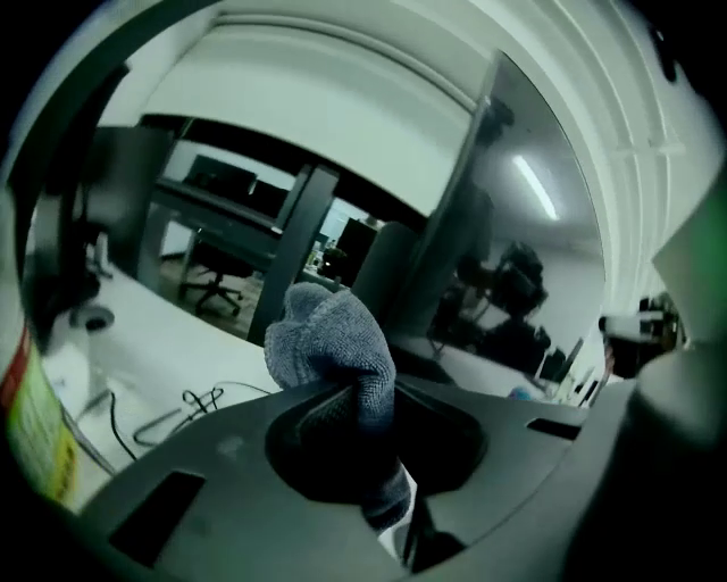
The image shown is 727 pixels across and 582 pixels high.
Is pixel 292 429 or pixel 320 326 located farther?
pixel 320 326

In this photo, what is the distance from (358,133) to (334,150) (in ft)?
0.31

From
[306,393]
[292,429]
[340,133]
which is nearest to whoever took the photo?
[292,429]

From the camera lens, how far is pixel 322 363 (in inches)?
3.22

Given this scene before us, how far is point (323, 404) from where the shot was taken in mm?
62

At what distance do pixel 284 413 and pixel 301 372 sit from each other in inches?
1.26

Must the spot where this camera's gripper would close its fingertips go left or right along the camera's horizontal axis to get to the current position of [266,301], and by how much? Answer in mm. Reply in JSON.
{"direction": "left", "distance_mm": 302}

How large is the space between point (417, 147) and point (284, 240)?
0.51 meters

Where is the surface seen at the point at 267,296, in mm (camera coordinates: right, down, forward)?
(-288, 17, 467)

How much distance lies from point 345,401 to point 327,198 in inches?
19.73

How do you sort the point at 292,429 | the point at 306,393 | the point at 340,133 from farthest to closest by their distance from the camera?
the point at 340,133 → the point at 306,393 → the point at 292,429

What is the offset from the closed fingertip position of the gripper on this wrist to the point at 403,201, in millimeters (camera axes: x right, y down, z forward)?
(111, -327, 379)

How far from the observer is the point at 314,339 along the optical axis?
3.27 inches

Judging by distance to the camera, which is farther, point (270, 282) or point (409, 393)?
point (270, 282)

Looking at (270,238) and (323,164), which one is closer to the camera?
(323,164)

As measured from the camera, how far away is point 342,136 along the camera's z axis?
39.9cm

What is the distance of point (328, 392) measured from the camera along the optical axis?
0.07 m

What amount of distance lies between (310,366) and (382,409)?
0.04 m

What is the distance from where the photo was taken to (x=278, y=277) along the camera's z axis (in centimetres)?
46.6

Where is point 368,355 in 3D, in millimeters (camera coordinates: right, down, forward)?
(2, 33, 83)

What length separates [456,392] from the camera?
6.6 centimetres

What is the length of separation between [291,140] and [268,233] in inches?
11.26

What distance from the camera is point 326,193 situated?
0.45 metres

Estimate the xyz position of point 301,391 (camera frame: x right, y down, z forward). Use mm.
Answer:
(-28, 45, 67)

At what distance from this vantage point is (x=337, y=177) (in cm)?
45.4

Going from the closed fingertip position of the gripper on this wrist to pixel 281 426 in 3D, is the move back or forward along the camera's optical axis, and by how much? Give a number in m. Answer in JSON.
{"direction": "back", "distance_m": 0.066}

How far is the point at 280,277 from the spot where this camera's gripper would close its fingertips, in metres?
0.45
